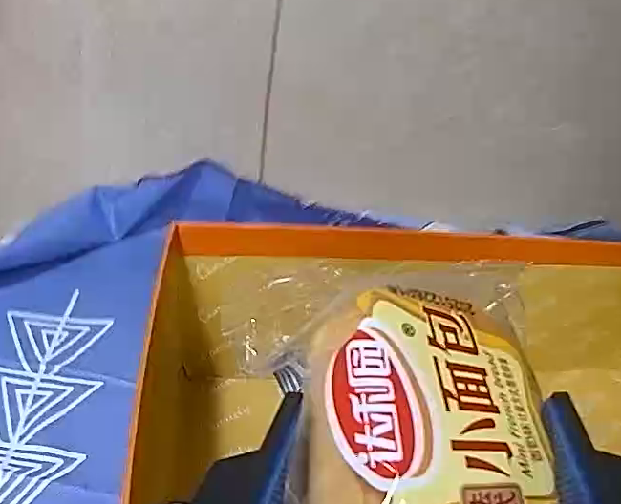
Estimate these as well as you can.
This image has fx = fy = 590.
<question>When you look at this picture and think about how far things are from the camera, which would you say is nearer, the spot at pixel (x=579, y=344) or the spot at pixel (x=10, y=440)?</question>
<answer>the spot at pixel (x=10, y=440)</answer>
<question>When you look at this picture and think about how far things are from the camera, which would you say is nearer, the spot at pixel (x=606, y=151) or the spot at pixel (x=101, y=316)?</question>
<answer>the spot at pixel (x=101, y=316)</answer>
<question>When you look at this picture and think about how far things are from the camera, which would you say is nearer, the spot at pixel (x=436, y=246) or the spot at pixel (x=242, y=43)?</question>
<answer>the spot at pixel (x=436, y=246)</answer>
